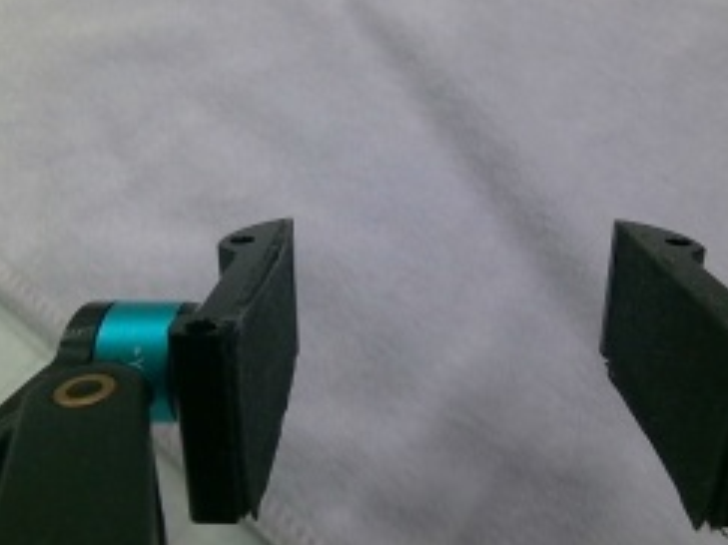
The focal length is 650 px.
The scene depth at the spot at (28,312) is 14.1 cm.
The spot at (4,31) appears at a camera distance of 18.7 cm.
The spot at (91,408) and the spot at (238,411) are 1.5 cm apart.
